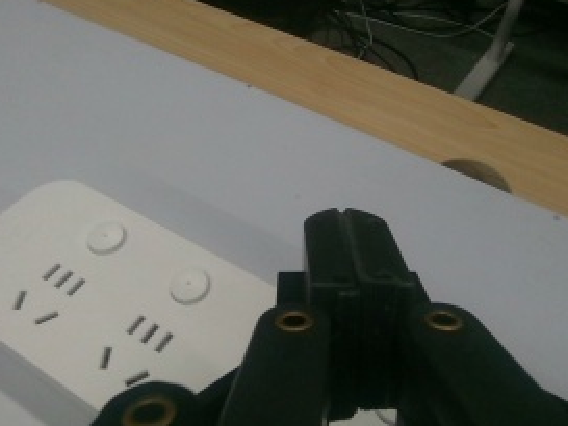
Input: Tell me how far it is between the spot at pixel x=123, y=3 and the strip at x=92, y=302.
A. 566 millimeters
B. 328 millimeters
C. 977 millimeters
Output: B
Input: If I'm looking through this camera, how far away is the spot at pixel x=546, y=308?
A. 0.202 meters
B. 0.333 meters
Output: A
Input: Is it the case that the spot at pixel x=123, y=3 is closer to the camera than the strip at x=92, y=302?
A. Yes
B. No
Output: B
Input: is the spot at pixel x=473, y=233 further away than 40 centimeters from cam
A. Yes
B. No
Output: B
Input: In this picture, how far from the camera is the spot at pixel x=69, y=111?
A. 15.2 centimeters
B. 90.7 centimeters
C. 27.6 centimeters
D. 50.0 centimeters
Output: C
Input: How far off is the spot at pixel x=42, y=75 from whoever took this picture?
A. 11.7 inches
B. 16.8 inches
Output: A
